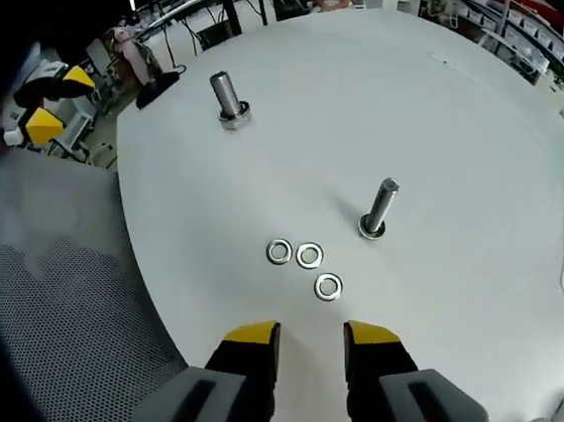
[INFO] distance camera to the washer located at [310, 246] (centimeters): 15.3
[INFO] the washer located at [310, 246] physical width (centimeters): 1.9
